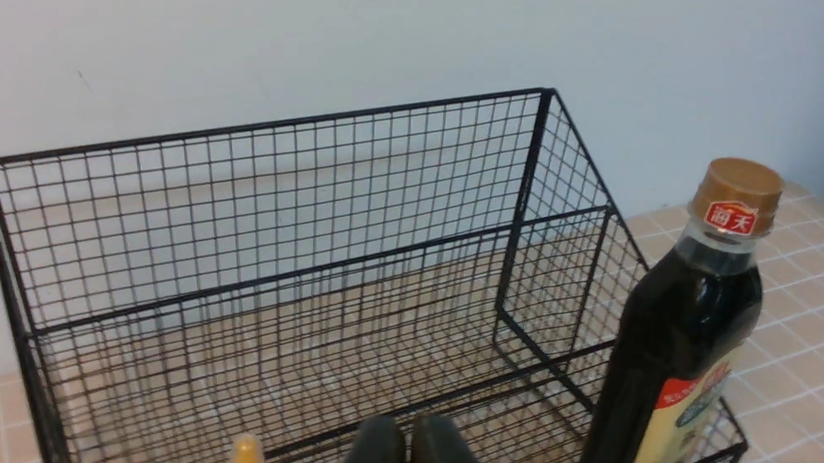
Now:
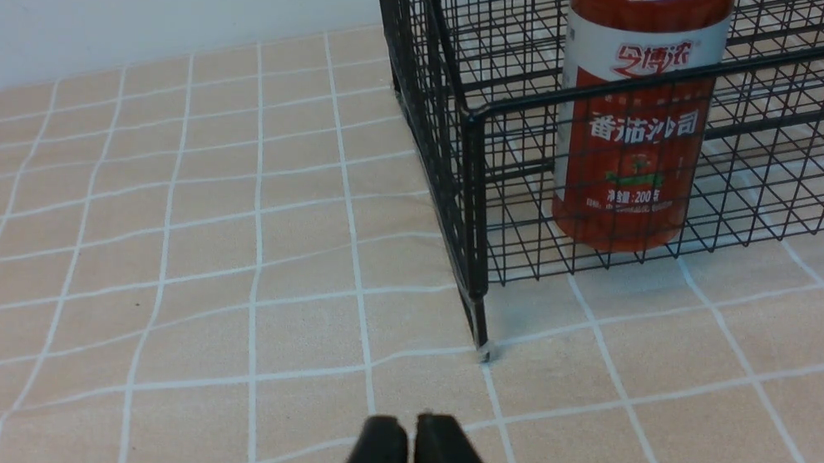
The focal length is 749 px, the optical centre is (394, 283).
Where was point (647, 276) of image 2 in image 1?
out of view
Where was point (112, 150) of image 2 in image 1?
out of view
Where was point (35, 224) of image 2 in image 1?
out of view
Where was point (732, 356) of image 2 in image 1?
out of view
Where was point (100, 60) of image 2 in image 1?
out of view
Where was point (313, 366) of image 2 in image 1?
out of view
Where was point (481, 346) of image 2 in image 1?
out of view
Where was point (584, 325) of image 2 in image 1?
out of view
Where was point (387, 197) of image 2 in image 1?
out of view
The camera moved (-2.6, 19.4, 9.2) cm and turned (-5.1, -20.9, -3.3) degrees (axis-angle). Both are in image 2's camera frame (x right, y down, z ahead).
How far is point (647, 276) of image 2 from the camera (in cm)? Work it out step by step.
In image 1: out of view, so can't triangulate
Depth ≈ 34.7 cm
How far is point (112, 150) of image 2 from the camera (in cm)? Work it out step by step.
In image 1: out of view, so can't triangulate
Depth ≈ 47.6 cm
